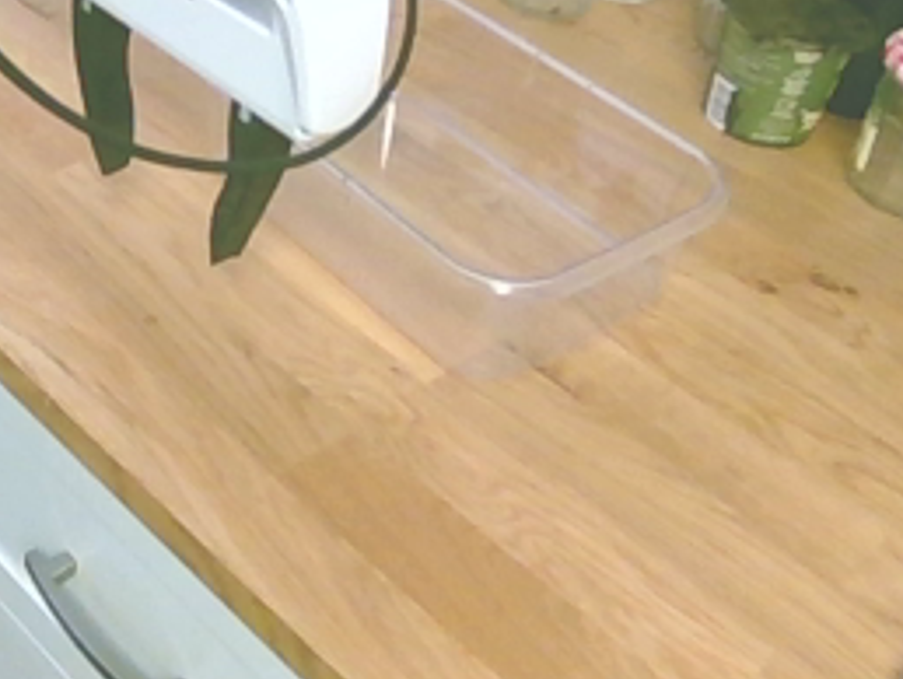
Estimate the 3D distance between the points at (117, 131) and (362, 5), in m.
0.186
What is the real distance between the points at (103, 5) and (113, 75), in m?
0.037
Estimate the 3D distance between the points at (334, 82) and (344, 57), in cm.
1.0
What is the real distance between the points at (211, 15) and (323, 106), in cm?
6.5
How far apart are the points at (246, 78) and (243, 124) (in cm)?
2.9
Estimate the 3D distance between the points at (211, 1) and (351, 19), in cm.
6.5
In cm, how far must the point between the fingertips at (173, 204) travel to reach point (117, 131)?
4.6
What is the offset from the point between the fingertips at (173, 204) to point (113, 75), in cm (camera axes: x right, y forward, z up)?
-2.7, -1.5, 6.0
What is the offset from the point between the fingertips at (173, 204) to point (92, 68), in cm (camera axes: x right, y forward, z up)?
-3.7, -1.3, 6.4
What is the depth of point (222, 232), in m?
0.613
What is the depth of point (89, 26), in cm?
63.1
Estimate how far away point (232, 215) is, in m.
0.602
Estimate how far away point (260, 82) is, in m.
0.543
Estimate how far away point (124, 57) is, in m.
0.639
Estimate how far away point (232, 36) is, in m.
0.546
